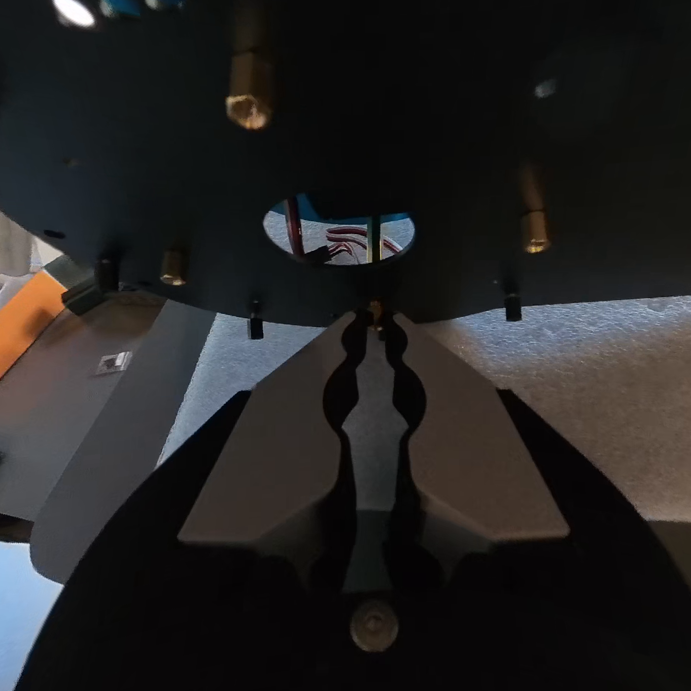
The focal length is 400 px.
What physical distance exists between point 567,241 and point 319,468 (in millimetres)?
88

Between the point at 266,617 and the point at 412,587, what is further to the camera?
the point at 412,587

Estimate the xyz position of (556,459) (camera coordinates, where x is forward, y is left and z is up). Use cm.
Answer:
(7.4, -4.2, -2.2)

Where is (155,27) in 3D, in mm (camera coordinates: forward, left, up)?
(56, 25, 43)

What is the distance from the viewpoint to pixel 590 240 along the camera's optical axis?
10.3 centimetres

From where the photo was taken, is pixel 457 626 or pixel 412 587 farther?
pixel 412 587

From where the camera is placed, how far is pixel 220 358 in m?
0.201

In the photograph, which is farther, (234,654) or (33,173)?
(33,173)

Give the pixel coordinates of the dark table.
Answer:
(77, 438)

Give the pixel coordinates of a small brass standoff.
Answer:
(375, 308)

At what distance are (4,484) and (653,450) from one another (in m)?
0.883

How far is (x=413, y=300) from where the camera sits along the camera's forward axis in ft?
0.482

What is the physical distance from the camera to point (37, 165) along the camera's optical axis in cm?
8.3

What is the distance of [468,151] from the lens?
0.245ft

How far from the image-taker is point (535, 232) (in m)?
0.090

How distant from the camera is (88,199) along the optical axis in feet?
0.302

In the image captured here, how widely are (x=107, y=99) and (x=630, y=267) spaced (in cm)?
13.7

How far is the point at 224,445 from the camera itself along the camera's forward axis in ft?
0.274

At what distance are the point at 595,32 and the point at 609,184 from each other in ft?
0.126
